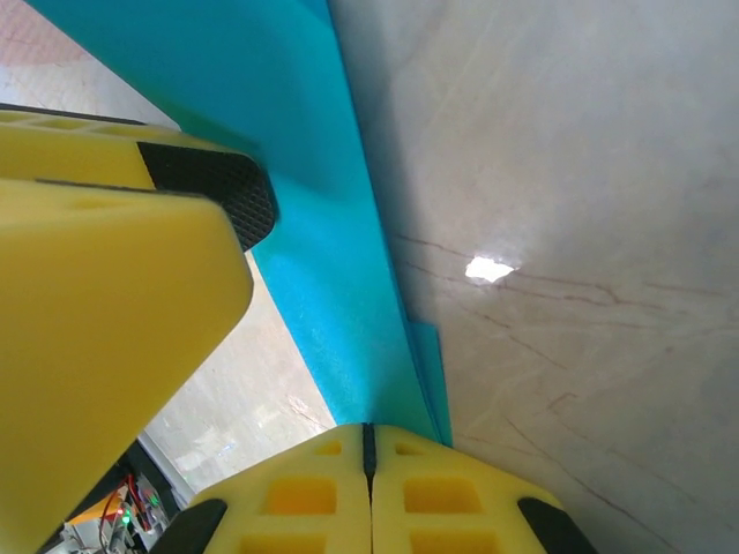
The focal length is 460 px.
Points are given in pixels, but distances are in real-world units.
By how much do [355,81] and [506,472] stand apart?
6.3cm

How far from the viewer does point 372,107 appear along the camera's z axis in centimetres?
6.2

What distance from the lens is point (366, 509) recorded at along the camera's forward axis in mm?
60

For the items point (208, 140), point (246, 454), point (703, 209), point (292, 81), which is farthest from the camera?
point (246, 454)

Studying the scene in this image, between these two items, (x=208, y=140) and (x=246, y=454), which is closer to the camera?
(x=208, y=140)

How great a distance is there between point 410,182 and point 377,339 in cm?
2.9

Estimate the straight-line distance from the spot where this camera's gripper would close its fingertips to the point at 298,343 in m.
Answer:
0.027

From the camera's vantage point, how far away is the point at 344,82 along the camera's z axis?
62mm

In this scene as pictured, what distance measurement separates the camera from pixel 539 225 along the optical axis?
52 mm

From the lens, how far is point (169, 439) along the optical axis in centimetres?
27.0

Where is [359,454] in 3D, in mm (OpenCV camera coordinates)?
(-1, 29, 76)

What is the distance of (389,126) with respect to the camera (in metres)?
0.061

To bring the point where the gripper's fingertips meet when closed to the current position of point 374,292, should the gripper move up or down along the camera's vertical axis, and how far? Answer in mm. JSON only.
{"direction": "up", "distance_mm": 33}

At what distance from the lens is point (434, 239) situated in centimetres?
6.4

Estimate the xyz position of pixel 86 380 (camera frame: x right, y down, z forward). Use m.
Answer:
(-0.028, 0.010, 0.045)

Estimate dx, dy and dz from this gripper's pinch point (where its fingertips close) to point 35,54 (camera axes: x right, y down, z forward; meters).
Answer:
(-0.119, -0.115, 0.068)

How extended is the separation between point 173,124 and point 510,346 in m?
0.090

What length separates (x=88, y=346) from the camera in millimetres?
44

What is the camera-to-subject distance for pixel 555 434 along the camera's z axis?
0.062 meters

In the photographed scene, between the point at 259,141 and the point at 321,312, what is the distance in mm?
34

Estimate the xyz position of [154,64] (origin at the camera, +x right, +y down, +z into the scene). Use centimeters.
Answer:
(-3.9, -4.0, 8.4)

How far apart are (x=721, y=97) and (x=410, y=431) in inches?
2.64

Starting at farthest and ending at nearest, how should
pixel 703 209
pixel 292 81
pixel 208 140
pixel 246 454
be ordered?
pixel 246 454
pixel 208 140
pixel 292 81
pixel 703 209

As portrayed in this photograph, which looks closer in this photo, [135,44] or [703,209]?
[703,209]

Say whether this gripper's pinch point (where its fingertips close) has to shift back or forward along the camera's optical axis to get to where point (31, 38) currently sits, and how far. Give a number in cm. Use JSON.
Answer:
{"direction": "forward", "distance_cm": 6.5}

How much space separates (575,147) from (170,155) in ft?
0.219

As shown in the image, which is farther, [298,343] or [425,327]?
[298,343]
